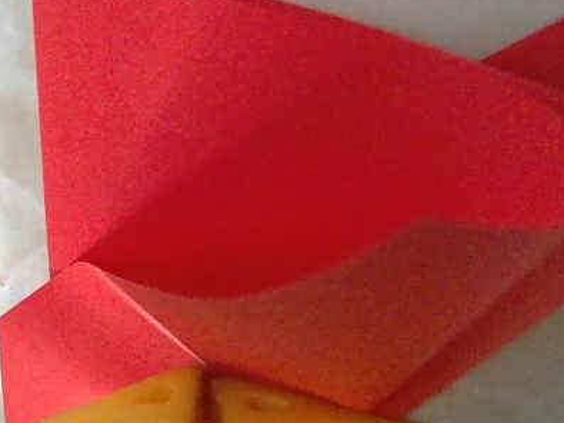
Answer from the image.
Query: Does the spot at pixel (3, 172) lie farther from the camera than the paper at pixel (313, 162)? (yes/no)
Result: yes
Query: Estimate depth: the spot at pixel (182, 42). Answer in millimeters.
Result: 67 mm
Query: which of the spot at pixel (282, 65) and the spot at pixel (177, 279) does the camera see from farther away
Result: the spot at pixel (177, 279)
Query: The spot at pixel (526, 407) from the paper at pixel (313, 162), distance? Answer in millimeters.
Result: 35 mm
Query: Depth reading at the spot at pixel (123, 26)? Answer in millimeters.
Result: 70 mm
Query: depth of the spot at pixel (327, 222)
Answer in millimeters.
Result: 66 mm
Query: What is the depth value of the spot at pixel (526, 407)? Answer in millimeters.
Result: 65 mm
